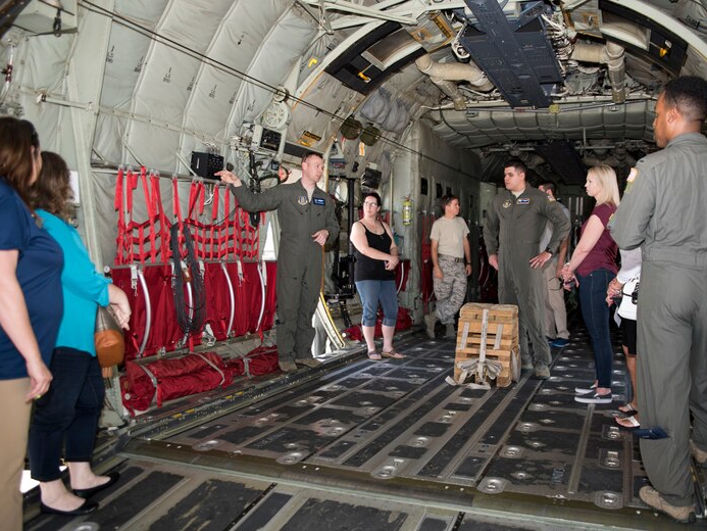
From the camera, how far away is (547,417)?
490 cm

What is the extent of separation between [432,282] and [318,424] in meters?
6.60

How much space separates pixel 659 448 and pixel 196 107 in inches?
195

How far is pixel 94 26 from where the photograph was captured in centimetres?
451

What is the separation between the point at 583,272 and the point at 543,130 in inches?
264

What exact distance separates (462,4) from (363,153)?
324 centimetres

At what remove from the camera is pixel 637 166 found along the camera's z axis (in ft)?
10.2

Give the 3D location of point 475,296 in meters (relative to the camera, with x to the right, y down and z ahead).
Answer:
(2.80, 0.71, 13.63)

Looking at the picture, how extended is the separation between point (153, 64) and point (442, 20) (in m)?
3.33

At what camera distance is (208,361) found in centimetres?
574

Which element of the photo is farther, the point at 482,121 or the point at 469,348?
the point at 482,121

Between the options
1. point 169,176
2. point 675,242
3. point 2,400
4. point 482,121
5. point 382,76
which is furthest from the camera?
point 482,121

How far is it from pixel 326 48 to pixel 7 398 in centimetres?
573

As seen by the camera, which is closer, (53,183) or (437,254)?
(53,183)

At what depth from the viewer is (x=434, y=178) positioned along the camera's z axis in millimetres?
11476

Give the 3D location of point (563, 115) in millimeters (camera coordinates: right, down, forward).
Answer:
(3586, -2549, 10130)

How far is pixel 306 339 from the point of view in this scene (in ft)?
21.9

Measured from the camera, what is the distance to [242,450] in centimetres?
408

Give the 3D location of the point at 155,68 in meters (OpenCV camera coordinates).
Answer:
(-1.75, -1.74, 5.33)

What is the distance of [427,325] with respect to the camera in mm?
9185

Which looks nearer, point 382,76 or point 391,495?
point 391,495

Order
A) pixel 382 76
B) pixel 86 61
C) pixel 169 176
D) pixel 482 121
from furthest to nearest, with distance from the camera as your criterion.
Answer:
pixel 482 121 > pixel 382 76 > pixel 169 176 > pixel 86 61

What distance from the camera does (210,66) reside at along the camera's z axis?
5.89 m
